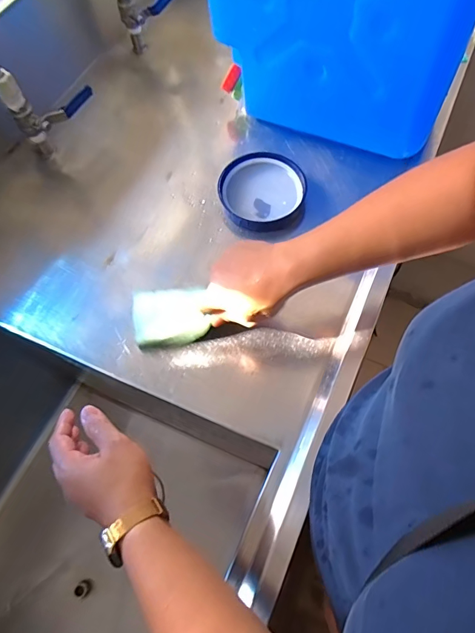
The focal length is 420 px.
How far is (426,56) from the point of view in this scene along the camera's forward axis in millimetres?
464

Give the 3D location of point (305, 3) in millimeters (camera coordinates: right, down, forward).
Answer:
(76, -343, 451)

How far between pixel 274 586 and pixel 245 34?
0.67 meters

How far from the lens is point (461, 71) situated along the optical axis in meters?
0.70

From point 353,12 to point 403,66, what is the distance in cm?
9.0

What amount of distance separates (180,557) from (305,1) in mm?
557

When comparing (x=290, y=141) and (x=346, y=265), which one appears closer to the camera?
(x=346, y=265)

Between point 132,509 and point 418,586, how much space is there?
258 mm

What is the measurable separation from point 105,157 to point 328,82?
1.285ft

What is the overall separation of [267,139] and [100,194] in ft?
0.98

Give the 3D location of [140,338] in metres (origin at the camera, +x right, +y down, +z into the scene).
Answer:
(-0.111, 0.025, 0.516)

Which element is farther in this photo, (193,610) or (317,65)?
(317,65)

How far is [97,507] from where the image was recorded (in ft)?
1.27

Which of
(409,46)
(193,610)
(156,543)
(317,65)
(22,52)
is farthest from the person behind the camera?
(22,52)

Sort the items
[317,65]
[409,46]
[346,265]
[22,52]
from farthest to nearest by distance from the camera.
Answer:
[22,52], [317,65], [409,46], [346,265]

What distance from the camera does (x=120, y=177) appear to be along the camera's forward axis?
29.42 inches

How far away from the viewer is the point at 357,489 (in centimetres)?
31.2

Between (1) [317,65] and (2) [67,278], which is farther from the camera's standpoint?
(2) [67,278]

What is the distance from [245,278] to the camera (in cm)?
42.8

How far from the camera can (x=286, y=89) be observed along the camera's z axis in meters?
0.57

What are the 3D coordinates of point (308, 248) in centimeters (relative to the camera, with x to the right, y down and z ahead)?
(6.9, -6.5, 39.9)

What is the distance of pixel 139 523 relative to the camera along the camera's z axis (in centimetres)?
36.8

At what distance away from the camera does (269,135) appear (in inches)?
26.04
